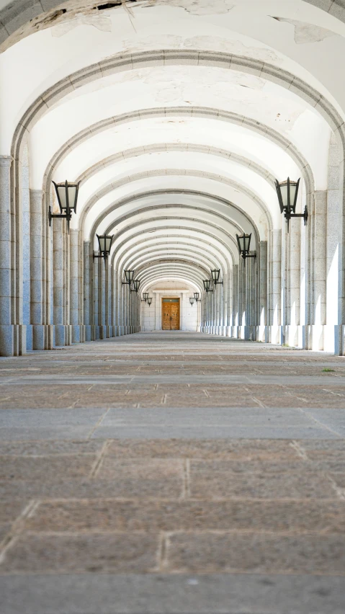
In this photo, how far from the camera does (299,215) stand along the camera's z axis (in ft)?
53.5

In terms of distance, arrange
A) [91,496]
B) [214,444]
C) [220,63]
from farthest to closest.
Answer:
1. [220,63]
2. [214,444]
3. [91,496]

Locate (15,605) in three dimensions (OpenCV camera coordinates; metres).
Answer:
(-0.32, 0.61, 1.41)

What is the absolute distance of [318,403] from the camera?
16.3 ft

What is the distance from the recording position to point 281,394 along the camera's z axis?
18.3ft

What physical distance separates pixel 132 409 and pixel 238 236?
21136 millimetres

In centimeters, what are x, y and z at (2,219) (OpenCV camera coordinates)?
(-307, -158, 1241)

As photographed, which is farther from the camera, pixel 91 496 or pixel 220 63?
pixel 220 63

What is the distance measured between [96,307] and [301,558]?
27.9 m

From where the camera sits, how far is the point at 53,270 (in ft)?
63.1

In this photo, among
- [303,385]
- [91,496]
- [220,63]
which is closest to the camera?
[91,496]

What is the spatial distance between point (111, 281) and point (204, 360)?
2739cm

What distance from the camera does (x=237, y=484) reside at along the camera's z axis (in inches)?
98.3

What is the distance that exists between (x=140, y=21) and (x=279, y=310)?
13.1 metres

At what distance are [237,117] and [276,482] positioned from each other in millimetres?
15195

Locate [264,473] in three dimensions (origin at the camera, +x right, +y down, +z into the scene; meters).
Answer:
(0.36, 0.65, 2.69)

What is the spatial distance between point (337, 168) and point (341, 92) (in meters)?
3.94

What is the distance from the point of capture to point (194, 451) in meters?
3.14

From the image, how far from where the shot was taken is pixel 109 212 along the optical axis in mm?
26812

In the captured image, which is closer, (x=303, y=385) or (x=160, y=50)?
(x=303, y=385)

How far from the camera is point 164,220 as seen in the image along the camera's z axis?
36188 millimetres

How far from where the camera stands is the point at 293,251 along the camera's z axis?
65.6ft
